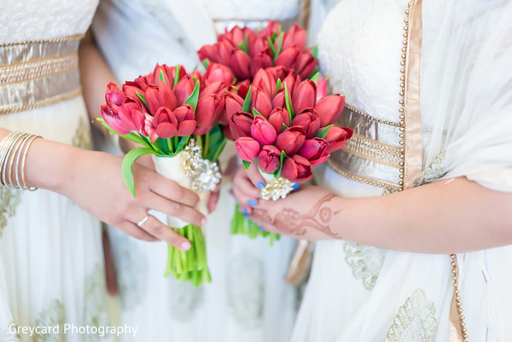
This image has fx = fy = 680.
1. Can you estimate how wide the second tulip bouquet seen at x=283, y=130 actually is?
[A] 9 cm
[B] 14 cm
[B]
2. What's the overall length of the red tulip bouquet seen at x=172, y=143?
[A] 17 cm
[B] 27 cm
[B]
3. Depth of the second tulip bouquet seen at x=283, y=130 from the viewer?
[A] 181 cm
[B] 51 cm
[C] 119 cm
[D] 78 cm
[D]
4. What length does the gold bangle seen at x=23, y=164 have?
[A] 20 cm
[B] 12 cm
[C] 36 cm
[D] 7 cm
[D]
